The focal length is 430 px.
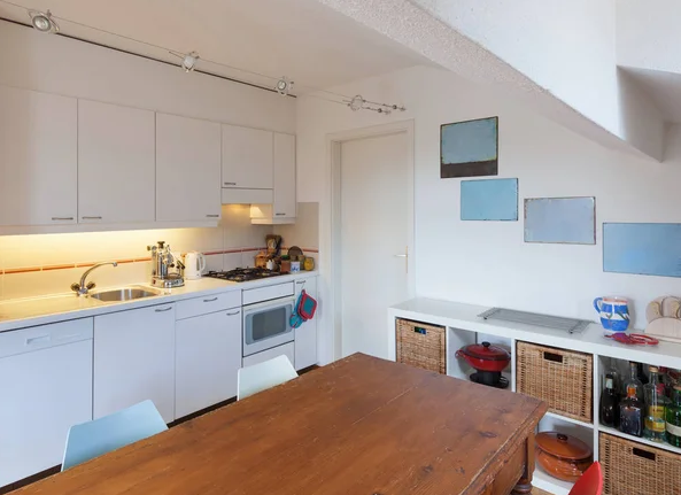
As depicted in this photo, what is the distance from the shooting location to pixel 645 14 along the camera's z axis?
4.78 ft

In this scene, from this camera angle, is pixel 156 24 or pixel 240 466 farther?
pixel 156 24

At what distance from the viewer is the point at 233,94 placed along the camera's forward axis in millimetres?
3534

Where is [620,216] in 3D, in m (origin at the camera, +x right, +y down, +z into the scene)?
(1.55, -0.17, 2.38)

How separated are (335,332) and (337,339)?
77mm

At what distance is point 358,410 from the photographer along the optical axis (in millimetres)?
1493

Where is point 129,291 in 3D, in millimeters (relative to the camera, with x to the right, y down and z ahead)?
(-1536, 318, 3138)

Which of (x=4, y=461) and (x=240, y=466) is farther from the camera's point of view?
(x=4, y=461)

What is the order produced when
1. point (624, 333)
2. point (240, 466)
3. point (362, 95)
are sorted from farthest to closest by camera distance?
1. point (362, 95)
2. point (624, 333)
3. point (240, 466)

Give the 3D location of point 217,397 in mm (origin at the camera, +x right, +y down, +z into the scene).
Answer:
(-899, 1101, 3156)

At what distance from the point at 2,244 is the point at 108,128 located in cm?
95

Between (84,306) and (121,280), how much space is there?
654 millimetres

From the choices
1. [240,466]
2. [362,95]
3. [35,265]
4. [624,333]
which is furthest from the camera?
[362,95]

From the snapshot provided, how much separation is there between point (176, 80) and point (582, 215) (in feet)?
9.46

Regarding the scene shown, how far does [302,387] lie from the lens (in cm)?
169

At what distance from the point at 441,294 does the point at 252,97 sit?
227 cm

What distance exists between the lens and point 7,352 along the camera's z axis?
7.19 feet

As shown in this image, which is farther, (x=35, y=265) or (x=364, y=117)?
(x=364, y=117)

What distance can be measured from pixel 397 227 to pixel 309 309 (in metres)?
1.05

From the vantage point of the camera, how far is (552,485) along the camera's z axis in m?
2.26

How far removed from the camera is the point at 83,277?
289 centimetres

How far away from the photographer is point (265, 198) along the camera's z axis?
378cm

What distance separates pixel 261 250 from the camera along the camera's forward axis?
13.8 feet
